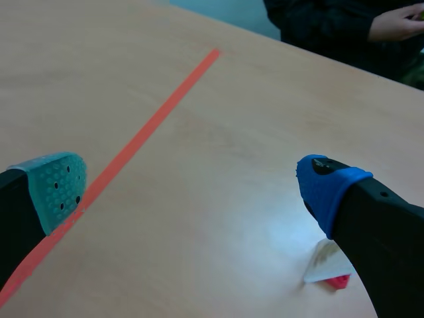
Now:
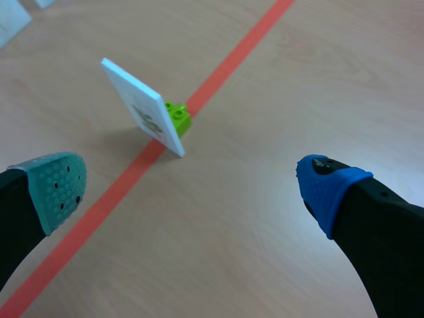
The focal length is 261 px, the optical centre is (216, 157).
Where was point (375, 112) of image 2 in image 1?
[246, 175]
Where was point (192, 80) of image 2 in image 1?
[104, 156]
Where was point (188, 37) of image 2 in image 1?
[102, 119]
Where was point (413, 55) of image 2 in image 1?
[272, 132]
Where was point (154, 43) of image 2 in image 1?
[72, 124]
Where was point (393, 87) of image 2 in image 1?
[259, 156]
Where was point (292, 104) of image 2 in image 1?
[185, 173]
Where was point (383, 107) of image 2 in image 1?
[252, 171]
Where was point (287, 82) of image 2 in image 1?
[182, 155]
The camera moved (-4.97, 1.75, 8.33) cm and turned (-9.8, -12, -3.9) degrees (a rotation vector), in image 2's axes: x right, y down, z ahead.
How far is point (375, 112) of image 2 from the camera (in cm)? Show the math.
Match in image 1: (246, 175)
Lens distortion: small
Without the rotation = (246, 175) rotated by (9.8, 12, 3.9) degrees = (304, 134)
Shift in x = 304 - 375 = -71 px
Pixels from centre = 304 - 216 = 88 px
Depth = (focal length * move right - pixels from centre * move ahead) / shift = (261 * (-4.97) - 88 * 8.33) / (-71) = (-1297.17 - 733.04) / (-71) = -2030.21 / (-71) = 28.6 cm
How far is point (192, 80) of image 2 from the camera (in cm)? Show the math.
Match in image 1: (104, 156)
Lens distortion: small
Without the rotation = (104, 156) rotated by (9.8, 12, 3.9) degrees = (165, 107)
Shift in x = 165 - 192 = -27 px
Pixels from centre = 165 - 216 = -51 px
Depth = (focal length * move right - pixels from centre * move ahead) / shift = (261 * (-4.97) - (-51) * 8.33) / (-27) = (-1297.17 - (-424.83)) / (-27) = -872.34 / (-27) = 32.3 cm
